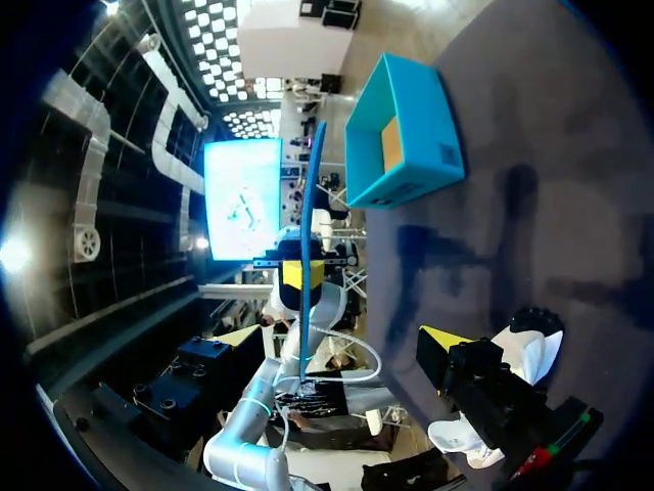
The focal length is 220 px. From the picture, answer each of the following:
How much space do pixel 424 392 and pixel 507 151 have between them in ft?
1.877

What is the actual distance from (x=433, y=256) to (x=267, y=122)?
7.349 metres

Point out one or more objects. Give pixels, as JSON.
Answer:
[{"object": "insole", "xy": [309, 215]}]

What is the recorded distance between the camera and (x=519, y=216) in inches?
9.24

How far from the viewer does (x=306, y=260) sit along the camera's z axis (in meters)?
0.175

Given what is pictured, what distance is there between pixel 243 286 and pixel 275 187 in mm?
5120

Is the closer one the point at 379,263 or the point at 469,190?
the point at 469,190

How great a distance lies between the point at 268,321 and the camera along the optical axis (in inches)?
133.75

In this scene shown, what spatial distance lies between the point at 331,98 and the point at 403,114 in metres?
5.959

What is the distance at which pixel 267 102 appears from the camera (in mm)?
5475

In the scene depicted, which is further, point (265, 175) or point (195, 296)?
point (195, 296)

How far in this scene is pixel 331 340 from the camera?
3.907 meters

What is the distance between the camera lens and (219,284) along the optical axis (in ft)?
18.515

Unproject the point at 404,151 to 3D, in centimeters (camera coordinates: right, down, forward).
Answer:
(10.1, -15.9, 30.8)

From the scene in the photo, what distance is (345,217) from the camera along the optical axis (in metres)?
3.870

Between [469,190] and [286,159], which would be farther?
[286,159]

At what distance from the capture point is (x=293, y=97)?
551.9cm

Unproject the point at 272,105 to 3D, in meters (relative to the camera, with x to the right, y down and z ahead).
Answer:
(-2.244, -4.742, 5.581)
